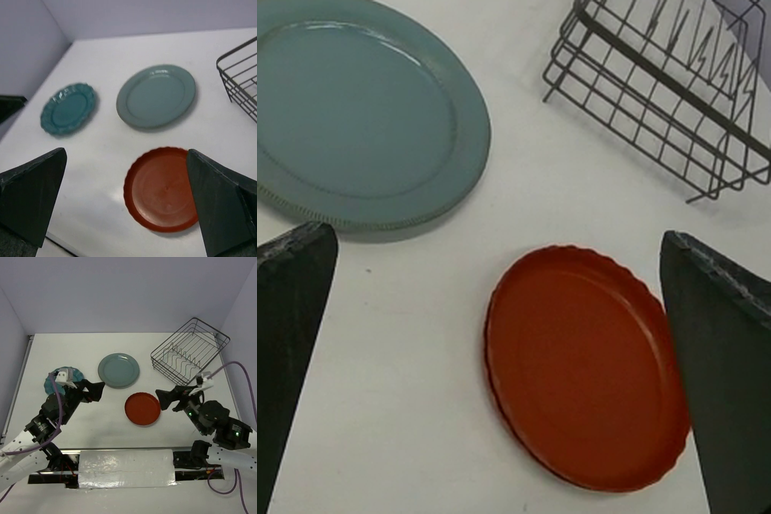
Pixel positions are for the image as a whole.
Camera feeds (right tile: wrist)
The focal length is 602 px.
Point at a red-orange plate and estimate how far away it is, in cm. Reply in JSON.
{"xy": [585, 365], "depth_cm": 43.3}
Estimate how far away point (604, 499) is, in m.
0.390
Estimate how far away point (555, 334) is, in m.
0.436
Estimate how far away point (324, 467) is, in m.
0.326
